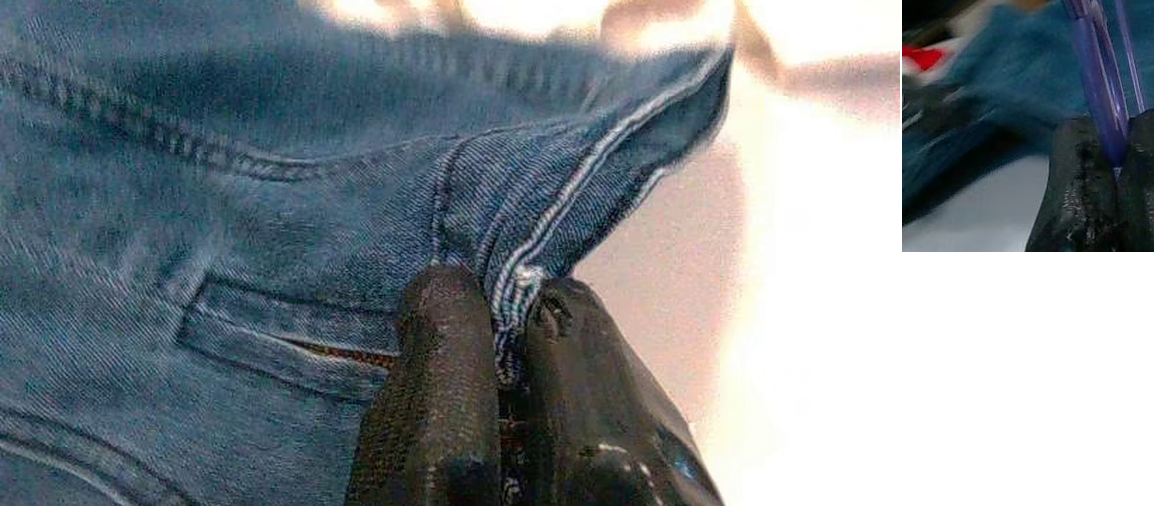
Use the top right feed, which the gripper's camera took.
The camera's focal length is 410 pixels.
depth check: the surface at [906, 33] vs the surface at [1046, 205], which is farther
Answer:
the surface at [906, 33]
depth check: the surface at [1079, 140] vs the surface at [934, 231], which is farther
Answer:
the surface at [934, 231]
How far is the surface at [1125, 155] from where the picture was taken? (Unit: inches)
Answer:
3.0 inches
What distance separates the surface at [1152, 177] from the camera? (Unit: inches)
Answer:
2.5 inches
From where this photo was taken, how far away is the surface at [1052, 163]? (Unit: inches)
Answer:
3.1 inches
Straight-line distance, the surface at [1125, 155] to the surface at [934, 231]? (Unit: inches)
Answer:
10.1 inches
